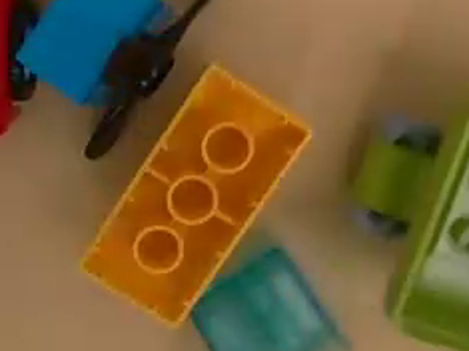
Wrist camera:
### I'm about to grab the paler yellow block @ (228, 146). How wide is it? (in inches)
1.2

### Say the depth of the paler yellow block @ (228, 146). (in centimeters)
20.0

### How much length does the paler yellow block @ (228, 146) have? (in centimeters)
6.4

